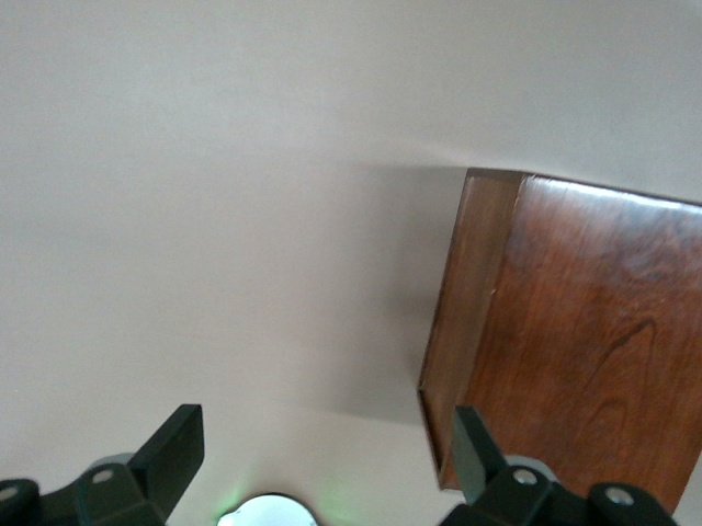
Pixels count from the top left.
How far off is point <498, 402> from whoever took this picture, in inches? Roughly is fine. 17
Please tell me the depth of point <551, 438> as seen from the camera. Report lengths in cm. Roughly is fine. 44
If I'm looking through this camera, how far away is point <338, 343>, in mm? 648
